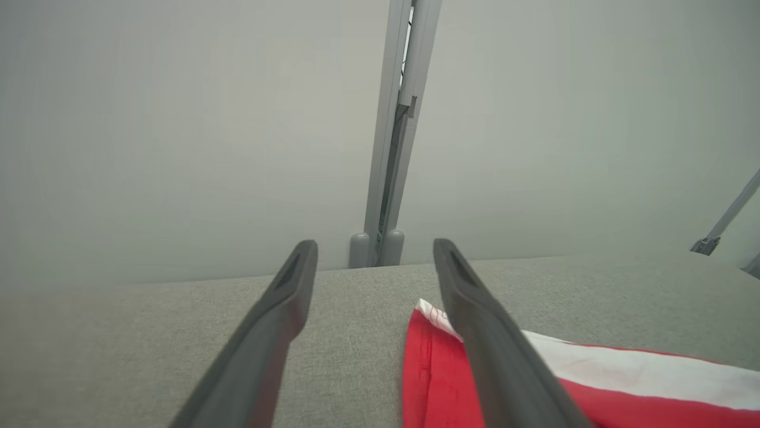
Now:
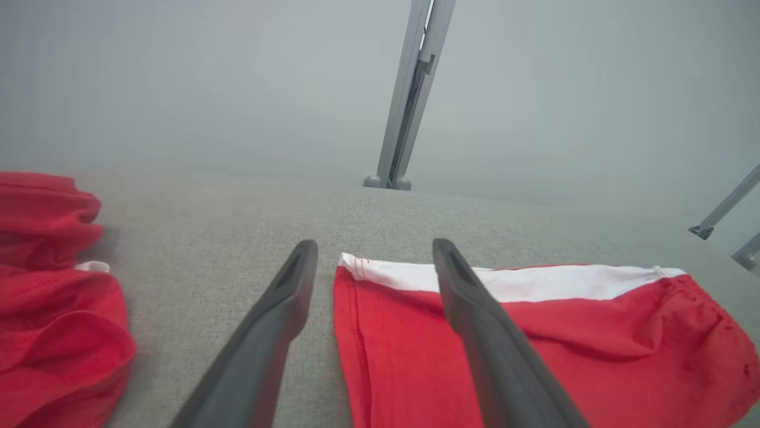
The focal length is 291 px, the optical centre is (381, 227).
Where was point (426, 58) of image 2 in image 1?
[407, 101]
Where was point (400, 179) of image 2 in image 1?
[391, 232]
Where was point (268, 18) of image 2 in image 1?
[215, 73]
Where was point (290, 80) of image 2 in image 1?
[251, 141]
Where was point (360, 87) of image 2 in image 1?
[335, 139]
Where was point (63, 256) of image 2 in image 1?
out of view
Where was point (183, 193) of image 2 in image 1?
[95, 342]
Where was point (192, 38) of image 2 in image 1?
[125, 105]
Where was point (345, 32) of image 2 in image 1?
[310, 81]
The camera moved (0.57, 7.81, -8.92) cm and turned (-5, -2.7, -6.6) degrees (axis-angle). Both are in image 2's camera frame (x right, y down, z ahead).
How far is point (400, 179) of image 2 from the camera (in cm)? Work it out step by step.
Match in image 1: (391, 232)
Lens distortion: small
Without the rotation = (391, 232) rotated by (5, 2.7, 6.6) degrees = (406, 209)
Shift in y = 209 - 179 = 30 px
Pixels from centre = 209 - 227 = -18 px
Depth = (focal length · move down - pixels from centre · move ahead) / shift = (291 · 7.81 - (-18) · (-8.92)) / 30 = (2272.71 - 160.56) / 30 = 2112.15 / 30 = 70.4 cm
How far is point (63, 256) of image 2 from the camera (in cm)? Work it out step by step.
Match in image 1: out of view, so can't triangulate
Depth by eye ≈ 18.1 cm
